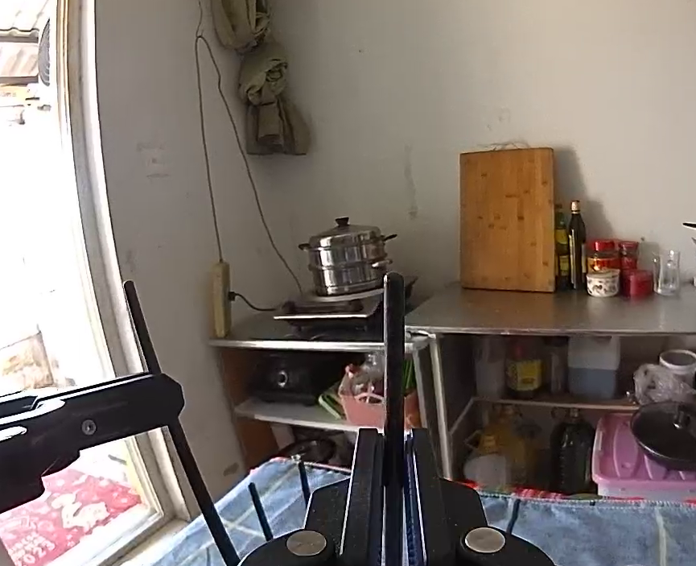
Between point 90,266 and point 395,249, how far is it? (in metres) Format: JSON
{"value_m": 1.01}
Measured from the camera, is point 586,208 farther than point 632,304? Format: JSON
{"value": true}
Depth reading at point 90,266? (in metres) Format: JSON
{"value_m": 1.30}
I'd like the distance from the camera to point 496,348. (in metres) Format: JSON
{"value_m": 1.47}
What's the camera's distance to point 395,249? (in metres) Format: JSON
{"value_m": 1.74}
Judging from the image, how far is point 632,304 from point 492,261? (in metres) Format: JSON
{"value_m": 0.47}
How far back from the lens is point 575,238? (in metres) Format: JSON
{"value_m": 1.38}
